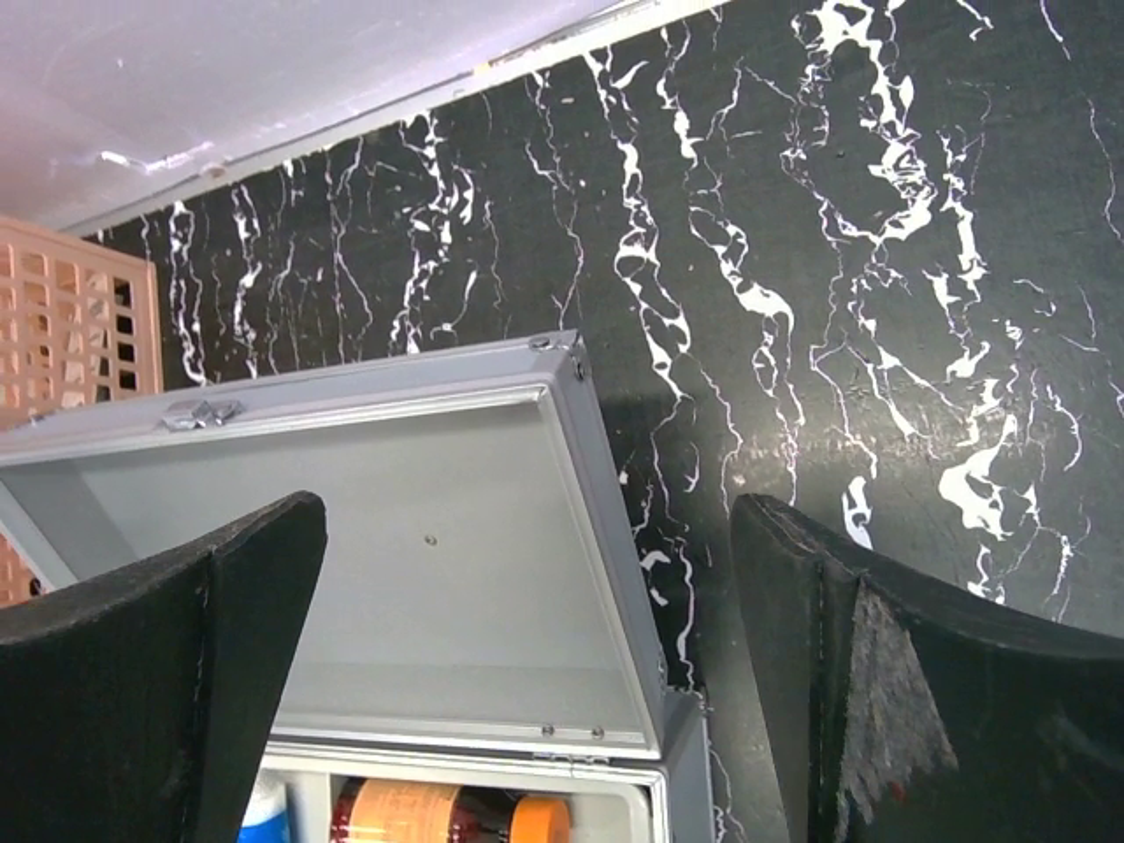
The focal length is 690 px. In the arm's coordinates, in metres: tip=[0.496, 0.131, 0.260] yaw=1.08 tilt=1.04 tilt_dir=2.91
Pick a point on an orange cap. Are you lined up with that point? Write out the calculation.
Orange cap: pixel (540, 815)
Where the gripper would land if it went straight down: (711, 504)
Error right in the image ≈ -0.055 m
Error up in the image ≈ -0.127 m
Image right, in the arm's axes = (cos(yaw), sin(yaw)) = (cos(1.08), sin(1.08)) = (0.471, 0.882)
Image up, in the arm's axes = (-sin(yaw), cos(yaw)) = (-0.882, 0.471)
Move = error right × image right + error up × image up = -0.055 × (0.471, 0.882) + (-0.127) × (-0.882, 0.471) = (0.086, -0.108) m
Target = tip + move = (0.496, 0.131) + (0.086, -0.108) = (0.582, 0.023) m
Distance to move = √(0.086² + (-0.108)²) = 0.138 m
Lined up (within 0.02 m)? 0.138 ≥ 0.02, so no
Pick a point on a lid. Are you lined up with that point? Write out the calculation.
Lid: pixel (482, 613)
Where the gripper would land if it went straight down: (711, 504)
Error right in the image ≈ -0.079 m
Error up in the image ≈ -0.046 m
Image right, in the arm's axes = (cos(yaw), sin(yaw)) = (cos(1.08), sin(1.08)) = (0.471, 0.882)
Image up, in the arm's axes = (-sin(yaw), cos(yaw)) = (-0.882, 0.471)
Move = error right × image right + error up × image up = -0.079 × (0.471, 0.882) + (-0.046) × (-0.882, 0.471) = (0.003, -0.091) m
Target = tip + move = (0.496, 0.131) + (0.003, -0.091) = (0.499, 0.040) m
Distance to move = √(0.003² + (-0.091)²) = 0.091 m
Lined up (within 0.02 m)? 0.091 ≥ 0.02, so no
